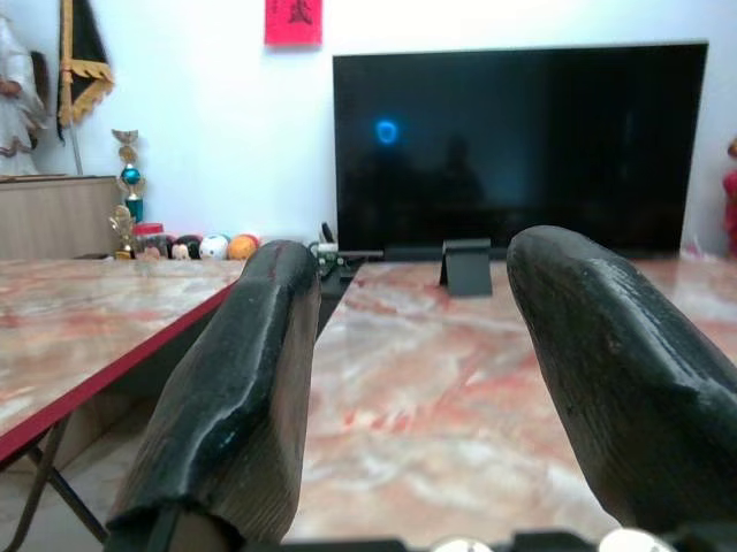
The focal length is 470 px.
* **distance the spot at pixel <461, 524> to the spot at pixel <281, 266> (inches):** 9
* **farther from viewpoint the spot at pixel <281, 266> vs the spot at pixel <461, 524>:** spot at pixel <461, 524>
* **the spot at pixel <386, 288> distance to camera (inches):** 31
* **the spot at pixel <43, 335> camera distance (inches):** 22
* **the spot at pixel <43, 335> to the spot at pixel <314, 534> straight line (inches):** 19
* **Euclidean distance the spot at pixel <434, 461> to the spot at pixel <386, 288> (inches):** 19
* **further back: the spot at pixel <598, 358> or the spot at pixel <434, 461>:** spot at pixel <434, 461>
